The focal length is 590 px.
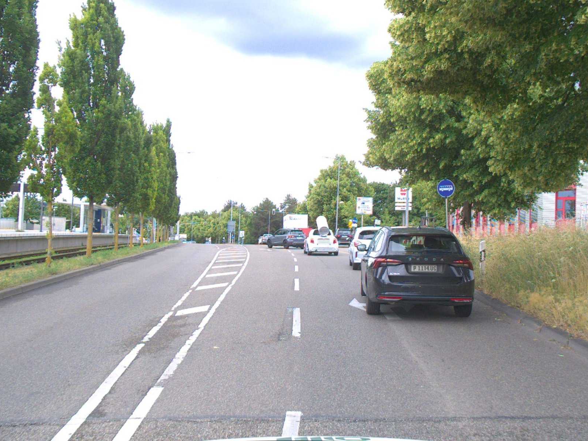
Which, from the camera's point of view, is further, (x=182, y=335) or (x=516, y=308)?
(x=516, y=308)

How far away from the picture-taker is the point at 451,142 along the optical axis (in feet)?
68.8

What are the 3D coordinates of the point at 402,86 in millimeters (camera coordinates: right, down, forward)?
(2076, -2444, 11363)

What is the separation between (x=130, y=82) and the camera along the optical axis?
30.5m

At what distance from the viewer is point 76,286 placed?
14228mm

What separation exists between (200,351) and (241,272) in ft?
38.4

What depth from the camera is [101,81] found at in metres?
24.2

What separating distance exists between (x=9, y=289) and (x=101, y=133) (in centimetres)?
1382

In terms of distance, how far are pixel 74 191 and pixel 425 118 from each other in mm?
14234

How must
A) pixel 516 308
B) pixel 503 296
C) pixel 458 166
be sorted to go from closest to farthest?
pixel 516 308, pixel 503 296, pixel 458 166

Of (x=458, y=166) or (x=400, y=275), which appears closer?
(x=400, y=275)

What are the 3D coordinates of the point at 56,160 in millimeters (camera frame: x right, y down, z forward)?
(-7805, -1872, 19479)

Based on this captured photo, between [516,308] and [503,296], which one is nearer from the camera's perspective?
[516,308]

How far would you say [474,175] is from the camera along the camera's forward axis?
20351 mm

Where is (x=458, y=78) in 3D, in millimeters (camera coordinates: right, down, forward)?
(3112, -2559, 11239)

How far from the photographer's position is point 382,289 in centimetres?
900

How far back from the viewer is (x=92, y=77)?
24268mm

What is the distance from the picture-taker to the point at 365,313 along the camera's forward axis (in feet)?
33.6

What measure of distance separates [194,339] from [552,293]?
567 centimetres

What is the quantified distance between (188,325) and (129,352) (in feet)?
6.21

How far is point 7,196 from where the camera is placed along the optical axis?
14.5m

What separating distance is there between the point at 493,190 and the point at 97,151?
15216 millimetres

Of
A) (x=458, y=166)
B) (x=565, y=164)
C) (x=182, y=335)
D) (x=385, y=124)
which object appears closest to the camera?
(x=182, y=335)
